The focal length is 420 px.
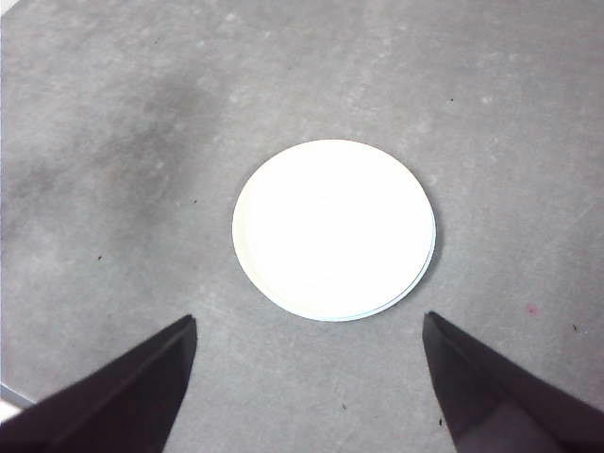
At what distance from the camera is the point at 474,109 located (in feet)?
1.718

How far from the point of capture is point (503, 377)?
0.085 metres

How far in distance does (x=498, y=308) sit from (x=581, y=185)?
0.564 ft

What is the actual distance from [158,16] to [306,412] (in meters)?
0.648

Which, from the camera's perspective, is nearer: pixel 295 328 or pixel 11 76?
pixel 295 328

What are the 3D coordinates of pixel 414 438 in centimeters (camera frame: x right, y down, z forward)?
(8.8, 17.9, 35.8)

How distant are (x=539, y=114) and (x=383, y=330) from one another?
0.323 meters

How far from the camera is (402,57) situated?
0.585m

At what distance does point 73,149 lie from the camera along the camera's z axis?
57.1 cm

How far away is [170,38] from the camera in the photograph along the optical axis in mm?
667

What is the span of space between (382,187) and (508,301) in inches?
6.75

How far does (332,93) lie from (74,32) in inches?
18.24

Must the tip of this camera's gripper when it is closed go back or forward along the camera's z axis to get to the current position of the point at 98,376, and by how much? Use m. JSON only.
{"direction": "back", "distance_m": 0.036}

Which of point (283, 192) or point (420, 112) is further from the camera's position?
point (420, 112)

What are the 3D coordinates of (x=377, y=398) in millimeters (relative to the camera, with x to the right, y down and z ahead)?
(60, 153, 376)

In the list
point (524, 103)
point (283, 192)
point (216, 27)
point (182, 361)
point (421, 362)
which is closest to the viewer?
point (182, 361)

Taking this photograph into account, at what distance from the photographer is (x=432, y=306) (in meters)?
0.411

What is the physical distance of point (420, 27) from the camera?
60.8 centimetres

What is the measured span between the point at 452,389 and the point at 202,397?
344 mm

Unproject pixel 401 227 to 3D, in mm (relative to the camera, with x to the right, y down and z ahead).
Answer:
(97, 3, 449)

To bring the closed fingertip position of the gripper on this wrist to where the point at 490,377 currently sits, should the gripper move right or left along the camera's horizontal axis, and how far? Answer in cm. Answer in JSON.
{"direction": "right", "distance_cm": 3.5}

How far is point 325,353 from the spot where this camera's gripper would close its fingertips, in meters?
0.294

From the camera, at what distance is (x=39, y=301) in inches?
18.35

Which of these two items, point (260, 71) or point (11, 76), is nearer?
point (260, 71)

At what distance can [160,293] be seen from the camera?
0.453m

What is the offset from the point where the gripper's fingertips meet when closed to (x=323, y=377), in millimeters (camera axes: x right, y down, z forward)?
(12, 111, 268)

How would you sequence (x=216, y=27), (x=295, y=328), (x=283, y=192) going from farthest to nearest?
(x=216, y=27), (x=283, y=192), (x=295, y=328)
